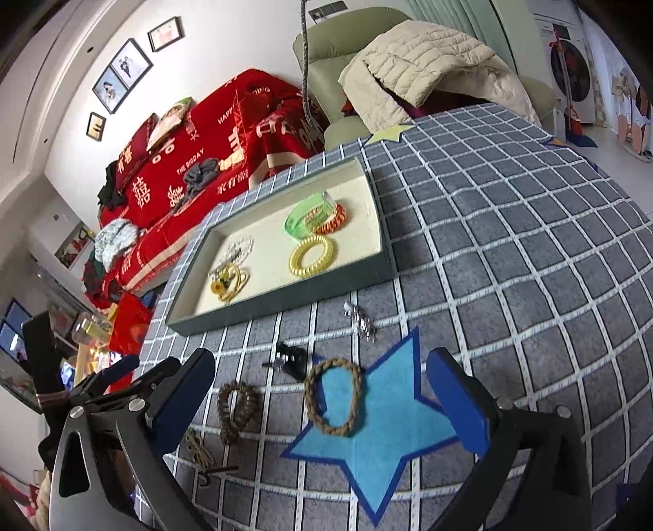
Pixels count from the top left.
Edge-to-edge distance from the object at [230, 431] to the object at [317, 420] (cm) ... 4.8
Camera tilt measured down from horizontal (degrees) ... 40
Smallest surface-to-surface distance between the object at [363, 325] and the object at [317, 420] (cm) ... 2.7
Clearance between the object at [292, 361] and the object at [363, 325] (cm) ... 4.4
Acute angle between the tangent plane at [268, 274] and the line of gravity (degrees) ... 89
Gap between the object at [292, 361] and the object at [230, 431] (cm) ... 2.2
